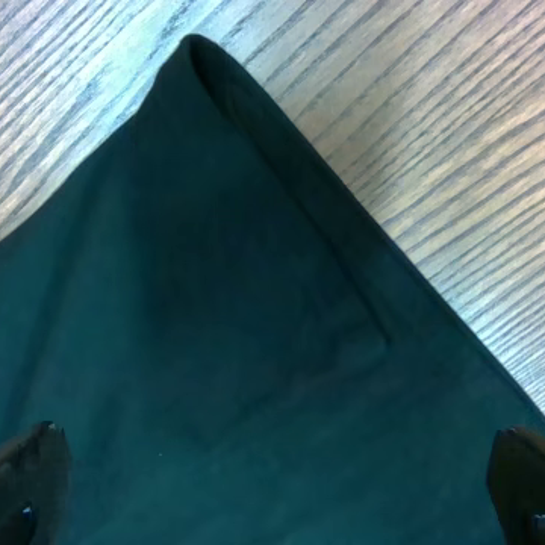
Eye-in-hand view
**How far should the hand move laterally to line up with the dark fabric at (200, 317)?**
Left: 38 millimetres.

**depth of the dark fabric**
232 millimetres.

